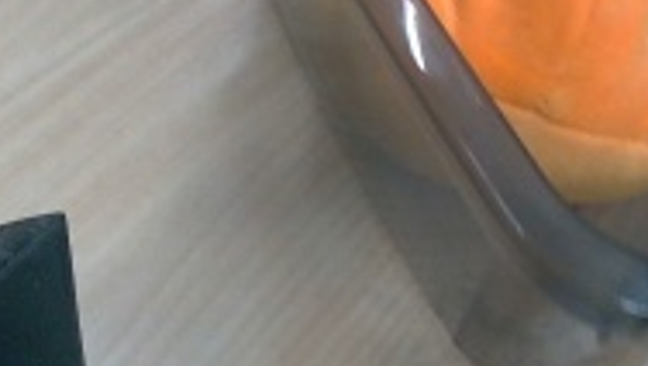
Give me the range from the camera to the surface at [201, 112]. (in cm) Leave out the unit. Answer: 27.4
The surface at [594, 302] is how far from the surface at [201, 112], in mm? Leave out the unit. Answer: 191
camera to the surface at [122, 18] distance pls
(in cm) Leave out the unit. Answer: 29.5
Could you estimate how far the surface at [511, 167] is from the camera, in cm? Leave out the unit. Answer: 11.6
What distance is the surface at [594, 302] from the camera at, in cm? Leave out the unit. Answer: 10.9
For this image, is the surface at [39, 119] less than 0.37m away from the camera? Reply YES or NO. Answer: YES
